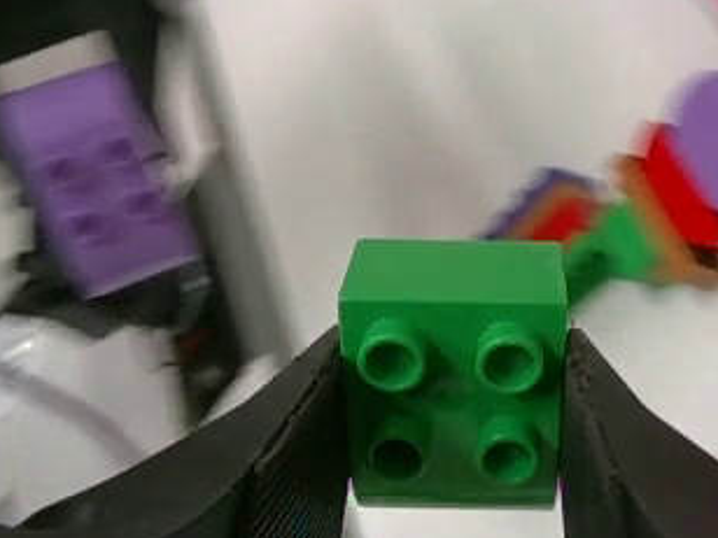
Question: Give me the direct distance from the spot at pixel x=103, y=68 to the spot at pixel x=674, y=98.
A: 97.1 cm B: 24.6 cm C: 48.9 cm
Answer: B

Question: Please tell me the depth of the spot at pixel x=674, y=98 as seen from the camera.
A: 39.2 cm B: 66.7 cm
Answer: A

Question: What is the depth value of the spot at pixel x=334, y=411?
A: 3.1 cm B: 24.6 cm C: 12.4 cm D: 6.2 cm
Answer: C

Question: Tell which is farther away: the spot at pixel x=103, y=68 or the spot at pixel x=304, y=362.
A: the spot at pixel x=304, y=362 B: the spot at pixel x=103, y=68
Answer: B

